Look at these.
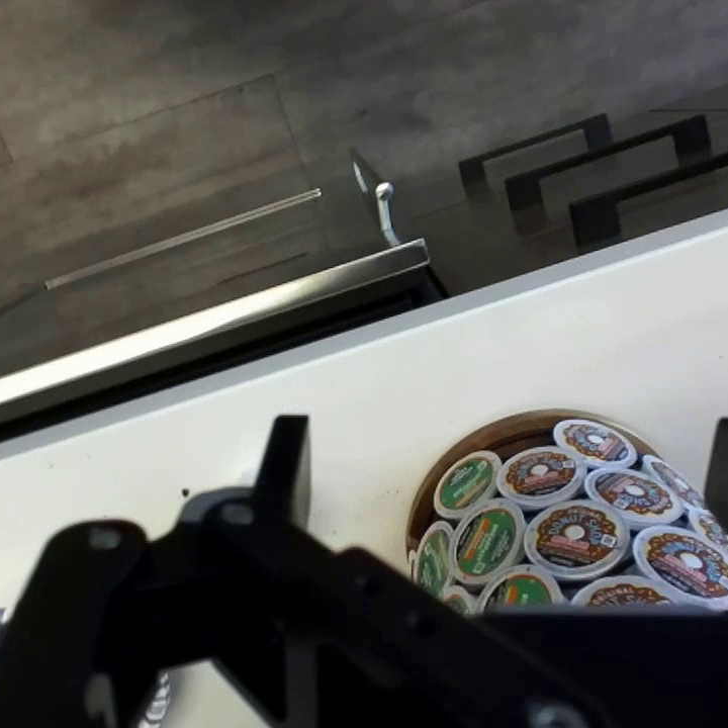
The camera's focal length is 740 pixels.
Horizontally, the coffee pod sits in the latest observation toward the right.
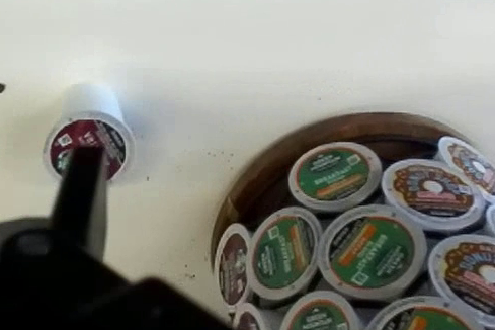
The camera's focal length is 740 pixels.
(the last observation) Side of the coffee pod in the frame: left.
